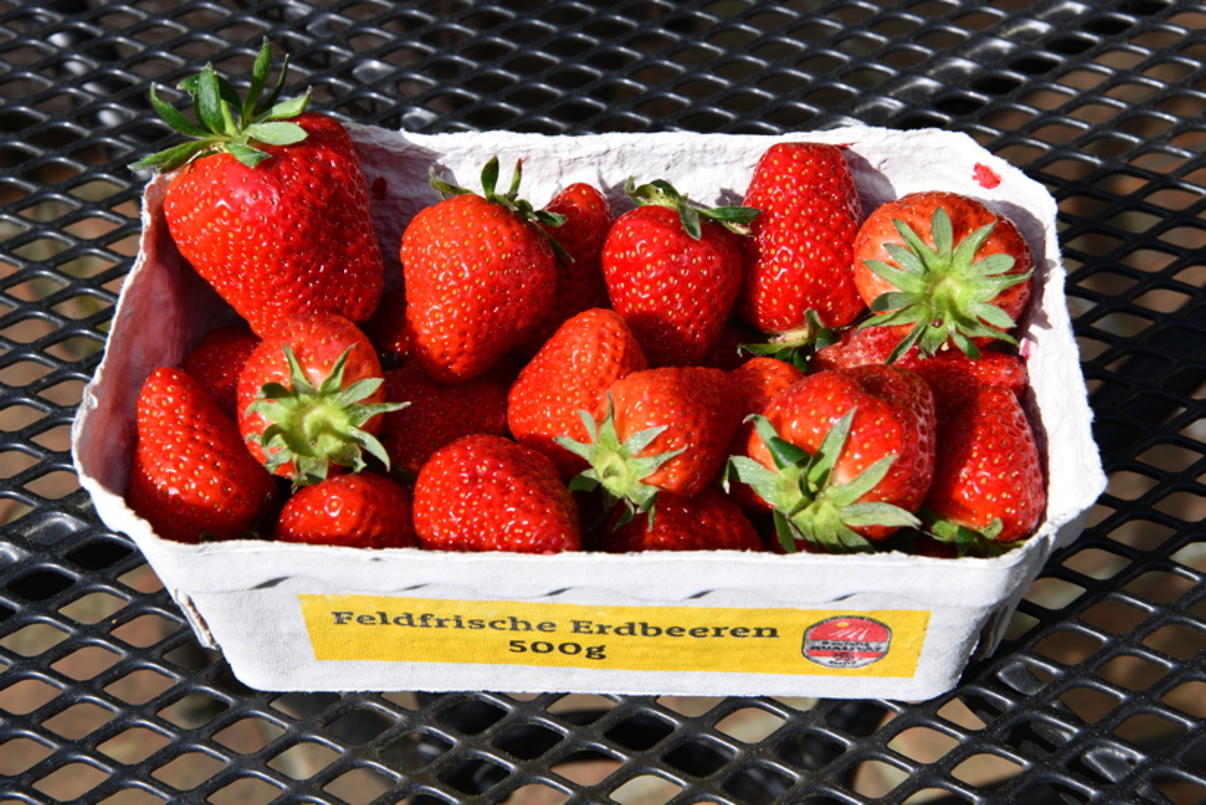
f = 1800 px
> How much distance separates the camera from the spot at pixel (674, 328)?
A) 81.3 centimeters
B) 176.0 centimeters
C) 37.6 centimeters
C
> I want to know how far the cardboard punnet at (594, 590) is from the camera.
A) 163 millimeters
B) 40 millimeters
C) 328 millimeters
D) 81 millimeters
C
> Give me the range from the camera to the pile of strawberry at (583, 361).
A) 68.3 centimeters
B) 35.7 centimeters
B
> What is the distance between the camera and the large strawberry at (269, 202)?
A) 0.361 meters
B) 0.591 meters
A
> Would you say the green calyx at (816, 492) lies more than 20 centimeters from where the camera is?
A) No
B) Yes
B
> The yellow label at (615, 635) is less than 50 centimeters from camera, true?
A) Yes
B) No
A
